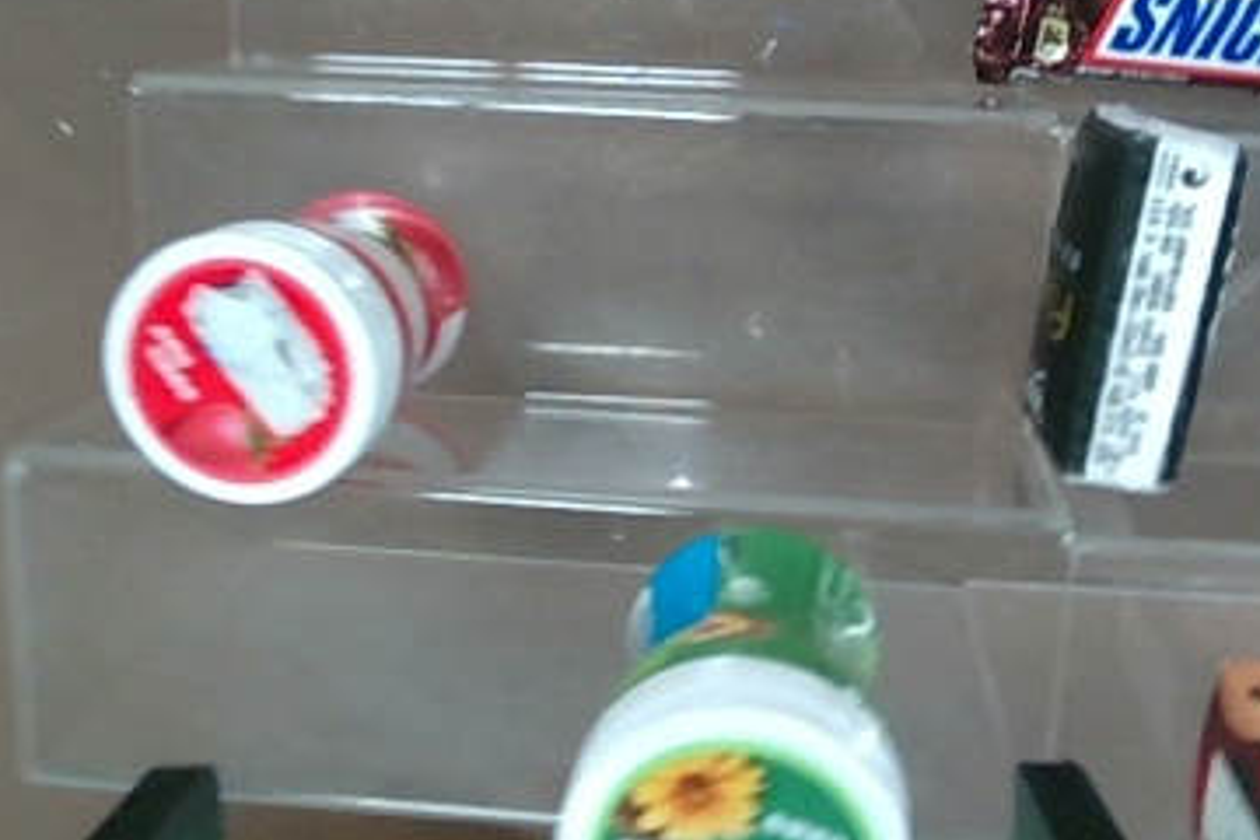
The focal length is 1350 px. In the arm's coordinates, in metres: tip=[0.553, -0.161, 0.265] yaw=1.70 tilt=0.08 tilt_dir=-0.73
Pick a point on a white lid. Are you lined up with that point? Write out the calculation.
White lid: pixel (253, 348)
Going straight down, the gripper lands at: (738, 322)
Gap right in the picture ≈ -0.085 m
Gap up in the picture ≈ 0.028 m
Picture right, in the arm's axes = (cos(yaw), sin(yaw)) = (cos(1.70), sin(1.70)) = (-0.129, 0.992)
Picture up, in the arm's axes = (-sin(yaw), cos(yaw)) = (-0.992, -0.129)
Move = gap right × picture right + gap up × picture up = -0.085 × (-0.129, 0.992) + 0.028 × (-0.992, -0.129) = (-0.017, -0.088) m
Goal = tip + move = (0.553, -0.161) + (-0.017, -0.088) = (0.536, -0.249) m
Distance to move = √((-0.017)² + (-0.088)²) = 0.090 m
Lined up (within 0.02 m)? 0.090 ≥ 0.02, so no
